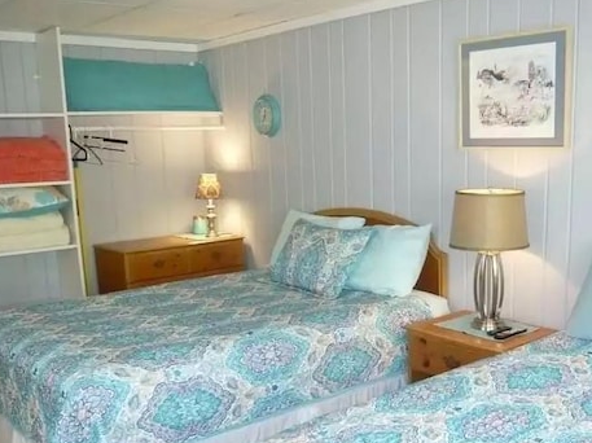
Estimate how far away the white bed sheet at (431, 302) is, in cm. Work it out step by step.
Edges: (411, 295), (449, 306)
Real span ≈ 18.7 cm
Apparent span = √((449 - 411)² + (306 - 295)²) = 40 px
Focal length ≈ 740 px
Distance = focal length · real span / apparent span = 740 · 18.7 / 40 = 345.9 cm
